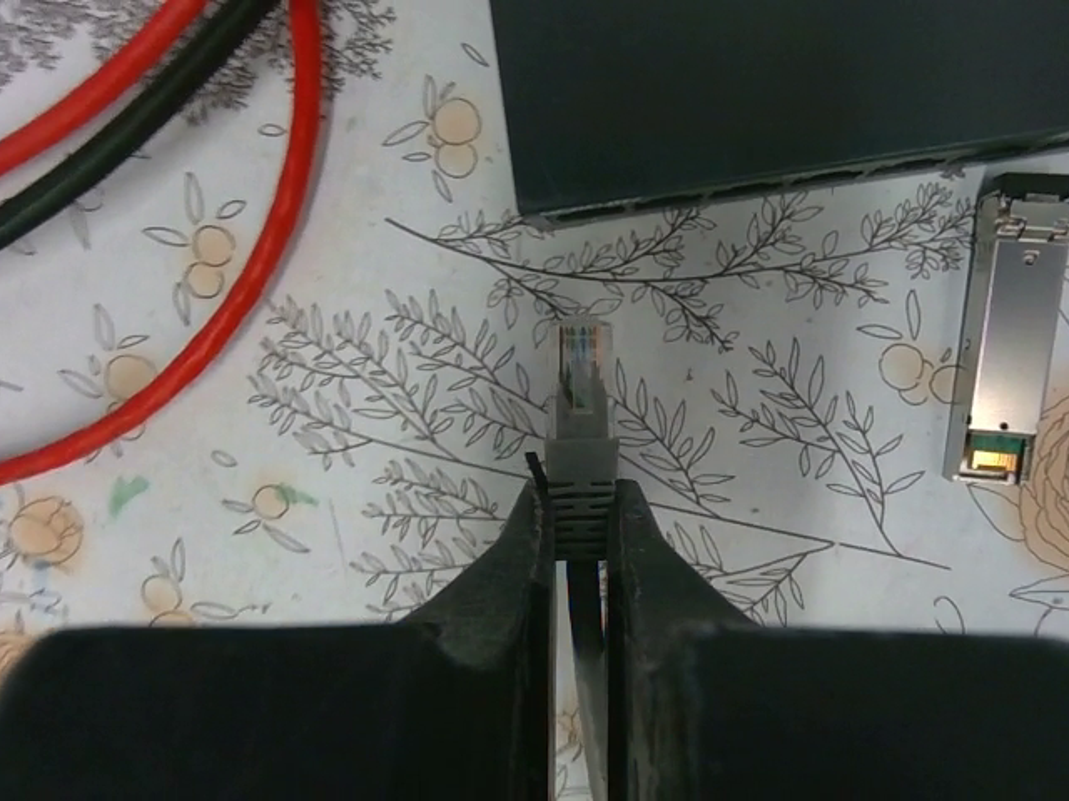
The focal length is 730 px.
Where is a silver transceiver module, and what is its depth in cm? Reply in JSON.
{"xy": [1008, 324], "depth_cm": 13.5}
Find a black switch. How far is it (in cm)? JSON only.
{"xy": [874, 82], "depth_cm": 11.9}
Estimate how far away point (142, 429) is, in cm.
16.5
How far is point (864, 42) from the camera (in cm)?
11.8
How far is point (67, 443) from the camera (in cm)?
15.7
